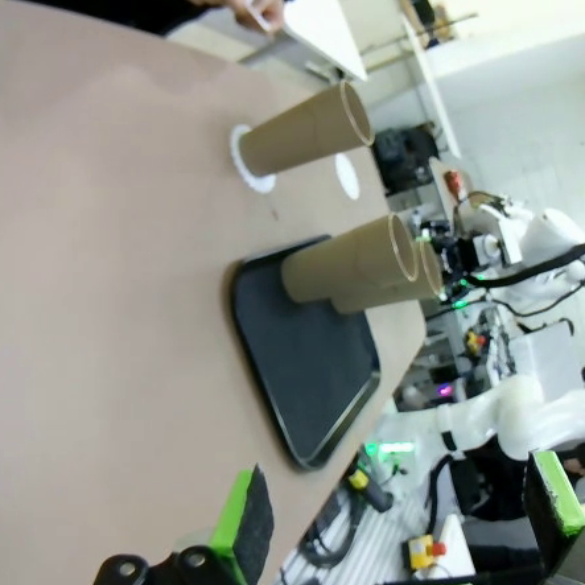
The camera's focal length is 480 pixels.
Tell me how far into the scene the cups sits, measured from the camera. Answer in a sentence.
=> I'd estimate 21.6 inches.
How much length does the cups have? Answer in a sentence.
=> I'd guess 6.7 inches.
